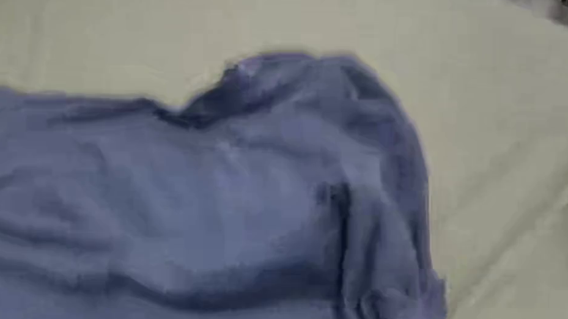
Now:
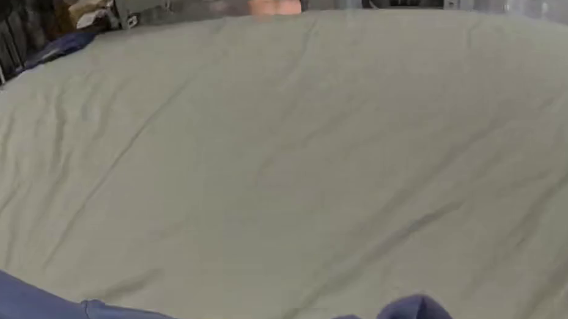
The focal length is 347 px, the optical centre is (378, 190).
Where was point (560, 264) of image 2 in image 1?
[539, 199]
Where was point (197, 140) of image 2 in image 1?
[179, 50]
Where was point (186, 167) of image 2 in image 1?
[165, 72]
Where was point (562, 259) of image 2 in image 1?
[541, 195]
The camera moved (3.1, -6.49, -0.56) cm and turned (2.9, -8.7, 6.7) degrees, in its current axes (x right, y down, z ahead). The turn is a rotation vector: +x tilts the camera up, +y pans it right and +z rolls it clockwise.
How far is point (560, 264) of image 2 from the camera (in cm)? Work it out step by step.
Same point in image 1: (539, 199)
Lens distortion: too large to triangulate
Depth by eye ≈ 28.6 cm
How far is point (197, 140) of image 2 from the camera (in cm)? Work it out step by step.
Same point in image 1: (179, 50)
Lens distortion: too large to triangulate
Depth by eye ≈ 43.0 cm
